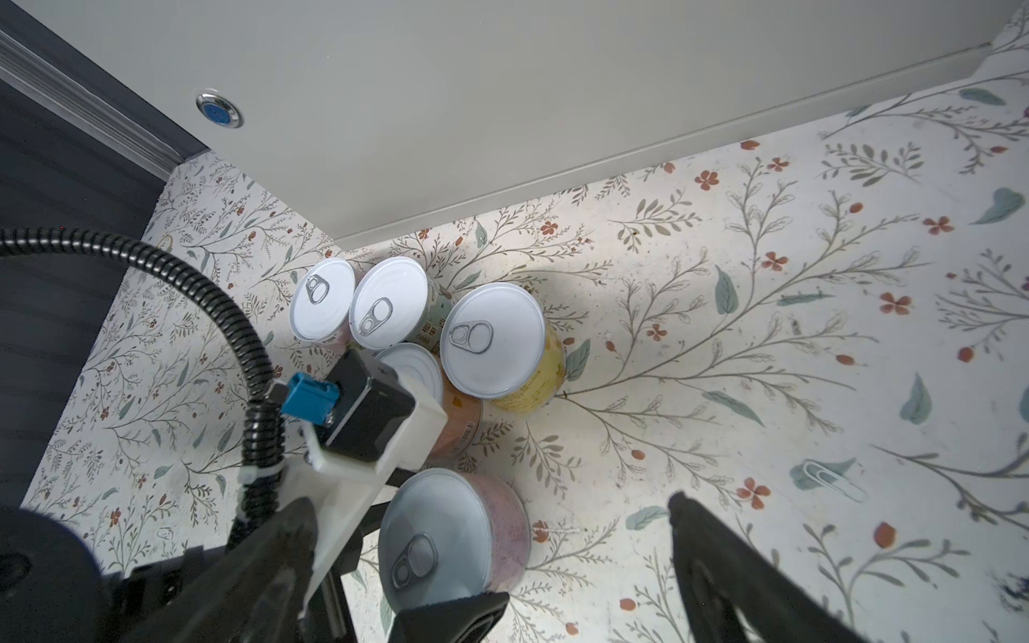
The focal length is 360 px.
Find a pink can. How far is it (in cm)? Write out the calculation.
Position in the image: (450, 535)
Edges: (379, 547), (528, 519)
Span in the image = √((528 − 379)² + (547 − 519)²) = 152 px
Real span ≈ 9.4 cm
Distance from the camera = focal length × real span / span in the image = 360 × 9.4 / 152 = 22.3 cm
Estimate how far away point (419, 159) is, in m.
0.305
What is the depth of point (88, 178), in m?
0.652
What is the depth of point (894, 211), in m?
0.227
